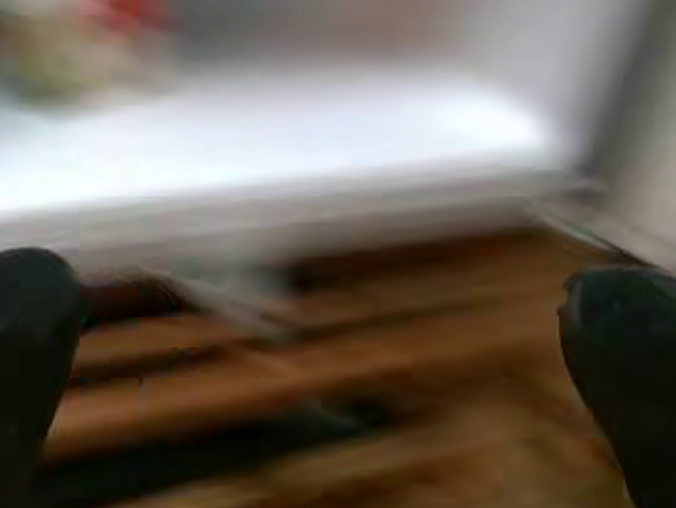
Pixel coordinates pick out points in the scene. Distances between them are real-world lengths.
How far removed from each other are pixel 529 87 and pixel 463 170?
2.29 inches

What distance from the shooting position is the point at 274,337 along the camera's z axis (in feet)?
0.914

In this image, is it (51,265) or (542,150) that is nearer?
(51,265)

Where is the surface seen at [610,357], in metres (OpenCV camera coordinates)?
(0.032, 0.012, 0.095)

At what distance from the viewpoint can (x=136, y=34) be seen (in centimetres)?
35.2

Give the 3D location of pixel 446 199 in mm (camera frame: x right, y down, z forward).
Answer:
(46, -24, 337)

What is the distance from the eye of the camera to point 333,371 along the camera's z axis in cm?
28.0

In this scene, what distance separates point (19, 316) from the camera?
7.6 cm

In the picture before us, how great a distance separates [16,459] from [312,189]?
0.793 feet

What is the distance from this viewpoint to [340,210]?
1.048ft

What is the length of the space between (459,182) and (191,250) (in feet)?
0.402

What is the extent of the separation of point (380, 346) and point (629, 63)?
15.7 centimetres

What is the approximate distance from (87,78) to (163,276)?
0.106m

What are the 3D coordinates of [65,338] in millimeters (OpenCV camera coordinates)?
(-35, 11, 93)

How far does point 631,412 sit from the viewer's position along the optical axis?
0.092 m

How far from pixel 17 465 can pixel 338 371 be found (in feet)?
0.679

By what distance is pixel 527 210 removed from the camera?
34.3 centimetres

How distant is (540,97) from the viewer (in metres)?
0.358

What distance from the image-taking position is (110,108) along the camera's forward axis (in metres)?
0.324
